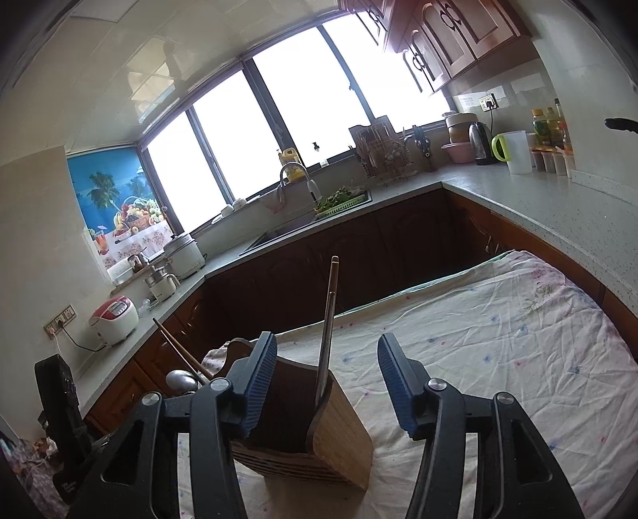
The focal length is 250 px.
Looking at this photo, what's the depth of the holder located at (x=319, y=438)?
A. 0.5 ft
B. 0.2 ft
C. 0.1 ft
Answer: A.
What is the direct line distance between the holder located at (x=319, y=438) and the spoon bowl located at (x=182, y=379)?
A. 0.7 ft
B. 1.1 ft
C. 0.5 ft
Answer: C.
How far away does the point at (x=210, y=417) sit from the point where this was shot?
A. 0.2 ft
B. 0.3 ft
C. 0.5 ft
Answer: A.
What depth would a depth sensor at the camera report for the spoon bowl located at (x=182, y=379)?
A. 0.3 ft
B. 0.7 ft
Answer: B.
